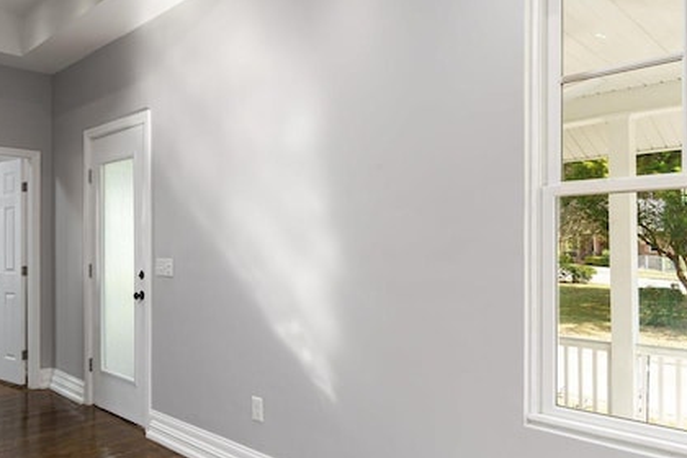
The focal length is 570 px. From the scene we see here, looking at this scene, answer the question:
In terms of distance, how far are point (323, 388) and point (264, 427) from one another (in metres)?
0.51

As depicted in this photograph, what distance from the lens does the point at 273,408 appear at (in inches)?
115

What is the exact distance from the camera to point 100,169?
4375 mm

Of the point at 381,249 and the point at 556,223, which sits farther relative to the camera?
the point at 381,249

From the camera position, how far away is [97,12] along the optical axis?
12.0 feet

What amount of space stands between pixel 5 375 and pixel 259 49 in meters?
4.02

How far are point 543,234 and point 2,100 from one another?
4.58 m

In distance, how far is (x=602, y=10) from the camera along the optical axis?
2027mm

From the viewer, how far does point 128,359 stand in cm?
406

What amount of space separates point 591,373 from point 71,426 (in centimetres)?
342

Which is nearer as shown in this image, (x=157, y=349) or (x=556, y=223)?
(x=556, y=223)

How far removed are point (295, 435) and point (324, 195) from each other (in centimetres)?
119

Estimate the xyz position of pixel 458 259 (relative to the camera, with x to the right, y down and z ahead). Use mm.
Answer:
(437, 116, 2191)

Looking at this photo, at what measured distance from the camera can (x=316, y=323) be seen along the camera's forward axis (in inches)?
107

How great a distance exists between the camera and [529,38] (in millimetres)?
2031

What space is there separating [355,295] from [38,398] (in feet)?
11.2

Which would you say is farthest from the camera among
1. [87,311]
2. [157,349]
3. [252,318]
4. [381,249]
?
[87,311]

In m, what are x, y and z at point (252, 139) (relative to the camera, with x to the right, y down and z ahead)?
(-0.49, -0.47, 3.05)

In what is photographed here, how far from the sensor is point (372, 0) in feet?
8.21

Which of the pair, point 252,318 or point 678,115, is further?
point 252,318

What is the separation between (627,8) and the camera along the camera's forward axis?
77.9 inches

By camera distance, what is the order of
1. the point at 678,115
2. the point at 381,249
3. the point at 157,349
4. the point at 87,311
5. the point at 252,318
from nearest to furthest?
1. the point at 678,115
2. the point at 381,249
3. the point at 252,318
4. the point at 157,349
5. the point at 87,311

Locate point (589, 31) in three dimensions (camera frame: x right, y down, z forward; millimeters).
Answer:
(864, -692, 2048)
